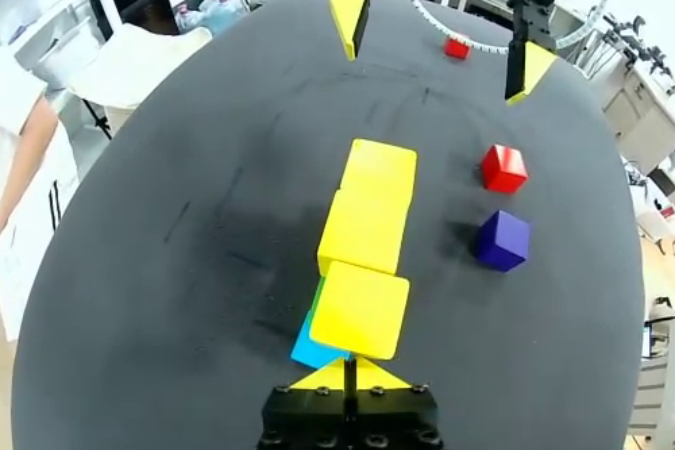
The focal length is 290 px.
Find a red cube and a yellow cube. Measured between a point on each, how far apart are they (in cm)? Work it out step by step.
Red cube: pixel (502, 168), depth ≈ 20.7 cm
Yellow cube: pixel (361, 303), depth ≈ 10.1 cm
Gap in the image plane ≈ 15.3 cm
Depth gap = 20.7 − 10.1 = 10.6 cm
Total distance = √(gap in the image plane² + depth gap²) = √(15.3² + 10.6²) = 18.6 cm
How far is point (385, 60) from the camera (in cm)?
30.2
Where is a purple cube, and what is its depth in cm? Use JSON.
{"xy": [502, 238], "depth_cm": 18.2}
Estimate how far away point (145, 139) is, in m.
0.241
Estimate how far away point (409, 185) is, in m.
0.122
